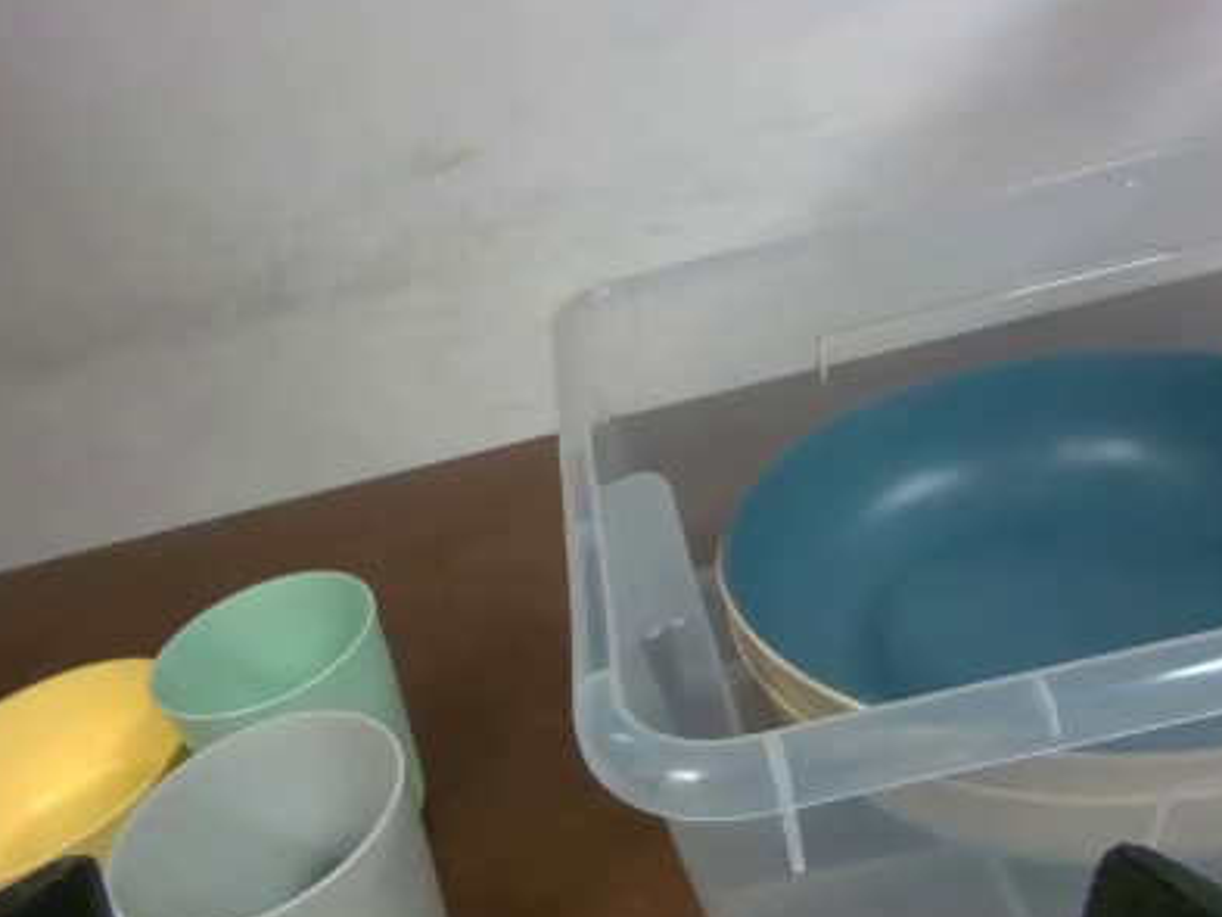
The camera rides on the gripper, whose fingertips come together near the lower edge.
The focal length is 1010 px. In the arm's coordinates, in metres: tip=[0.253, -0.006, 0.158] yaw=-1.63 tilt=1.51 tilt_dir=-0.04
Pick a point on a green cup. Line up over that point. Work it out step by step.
Green cup: pixel (281, 654)
Spot straight below the gripper: below the picture
Error right in the picture ≈ -0.147 m
Error up in the picture ≈ 0.229 m
Picture right, in the arm's axes = (cos(yaw), sin(yaw)) = (cos(-1.63), sin(-1.63)) = (-0.059, -0.998)
Picture up, in the arm's axes = (-sin(yaw), cos(yaw)) = (0.998, -0.059)
Move = error right * picture right + error up * picture up = -0.147 * (-0.059, -0.998) + 0.229 * (0.998, -0.059) = (0.237, 0.133) m
New position = tip + move = (0.253, -0.006) + (0.237, 0.133) = (0.490, 0.127) m
Length of the move = sqrt(0.237^2 + 0.133^2) = 0.272 m
Lined up to begin with (within 0.02 m)? 0.272 >= 0.02, so no
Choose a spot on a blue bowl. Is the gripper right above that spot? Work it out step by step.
Blue bowl: pixel (1055, 511)
Spot straight below the gripper: below the picture
Error right in the picture ≈ 0.136 m
Error up in the picture ≈ 0.261 m
Picture right, in the arm's axes = (cos(yaw), sin(yaw)) = (cos(-1.63), sin(-1.63)) = (-0.059, -0.998)
Picture up, in the arm's axes = (-sin(yaw), cos(yaw)) = (0.998, -0.059)
Move = error right * picture right + error up * picture up = 0.136 * (-0.059, -0.998) + 0.261 * (0.998, -0.059) = (0.252, -0.151) m
New position = tip + move = (0.253, -0.006) + (0.252, -0.151) = (0.505, -0.157) m
Length of the move = sqrt(0.252^2 + (-0.151)^2) = 0.294 m
Lined up (within 0.02 m)? 0.294 >= 0.02, so no
